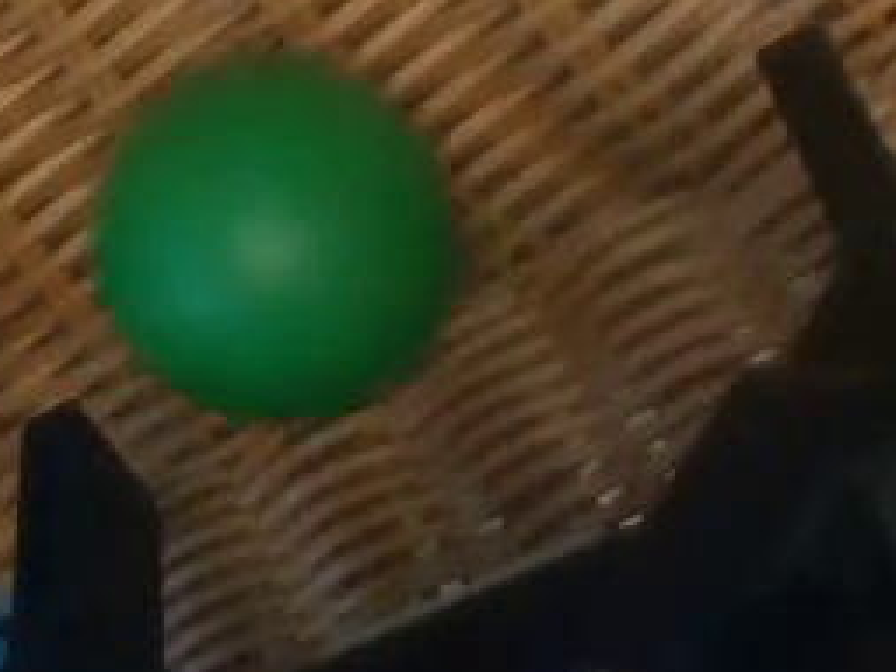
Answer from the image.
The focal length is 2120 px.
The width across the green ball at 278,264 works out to 4.4 cm.
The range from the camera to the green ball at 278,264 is 24.9 cm.
